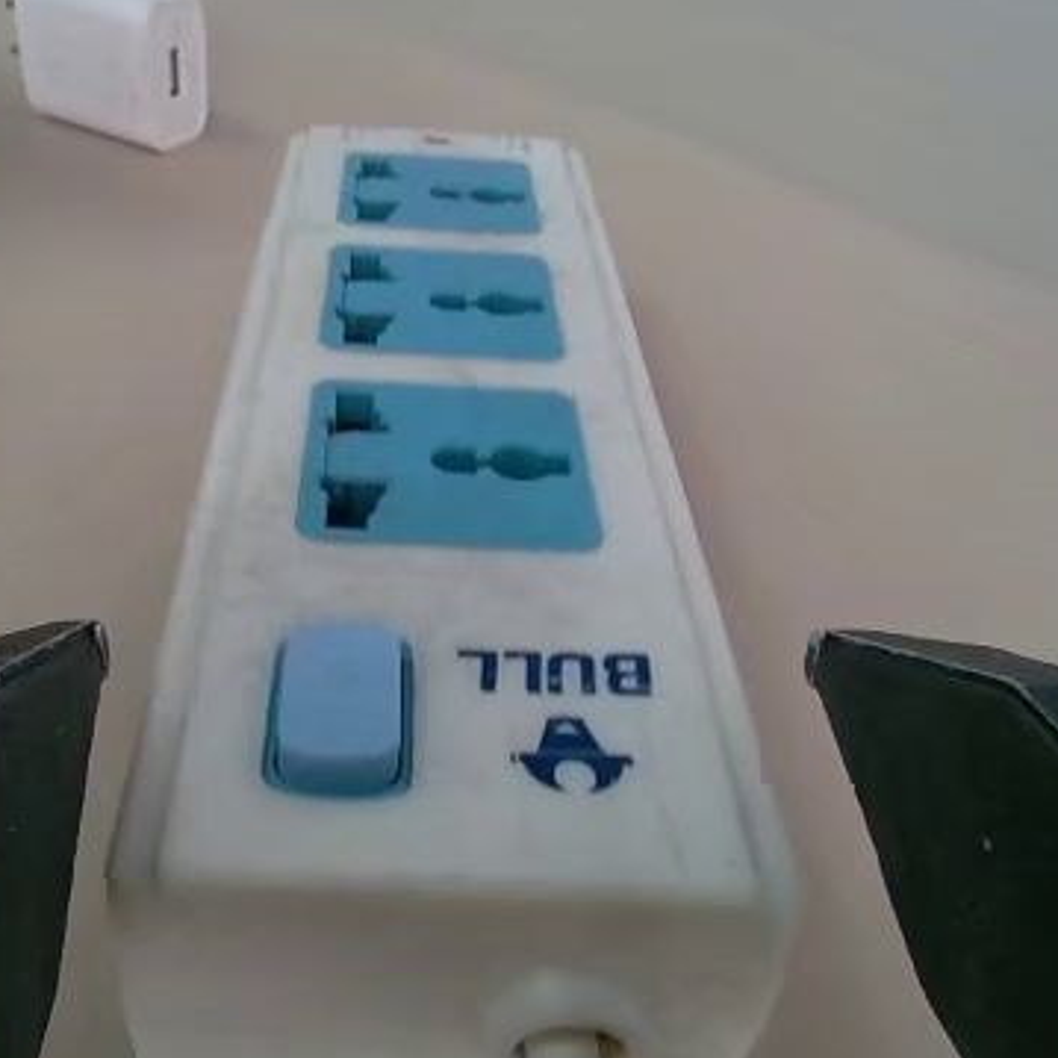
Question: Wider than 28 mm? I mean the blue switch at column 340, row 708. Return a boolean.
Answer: False

